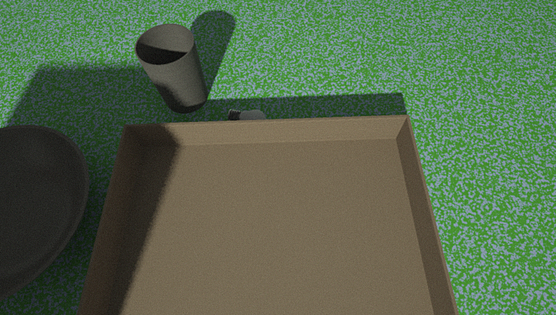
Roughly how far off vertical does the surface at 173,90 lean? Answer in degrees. 3
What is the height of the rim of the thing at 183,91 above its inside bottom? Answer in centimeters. 6.0
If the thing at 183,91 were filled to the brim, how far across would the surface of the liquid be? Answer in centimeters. 4.6
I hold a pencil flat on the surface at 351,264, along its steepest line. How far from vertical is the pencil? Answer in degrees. 90
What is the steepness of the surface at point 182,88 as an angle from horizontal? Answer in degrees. 87
